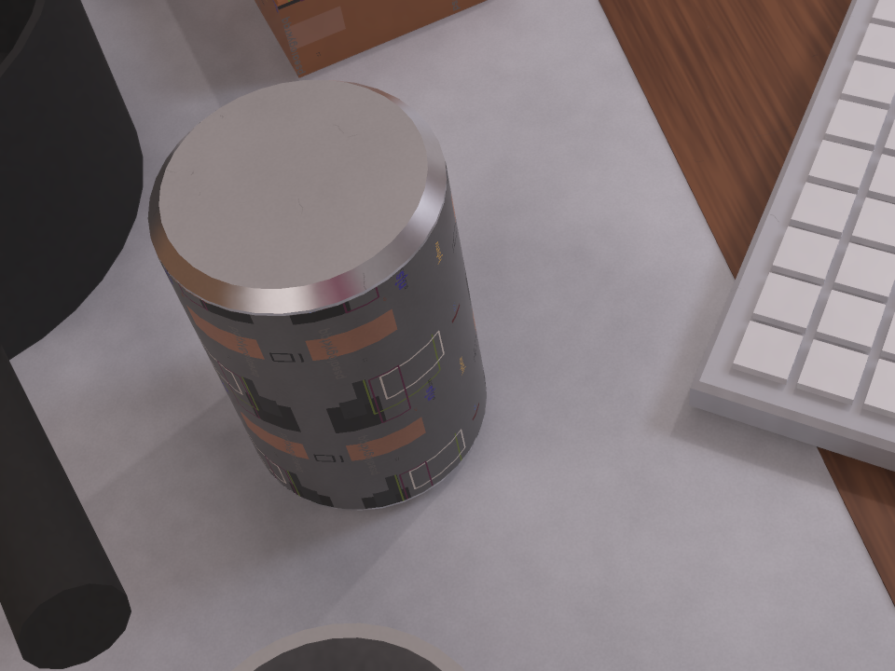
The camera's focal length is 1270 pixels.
camera proximity the surface at (x=613, y=119) vs the surface at (x=291, y=229): surface at (x=291, y=229)
the can seen at (x=327, y=287) depth value (centimetres): 28.8
sensor-to-surface at (x=286, y=630) distance (centimetres): 35.9
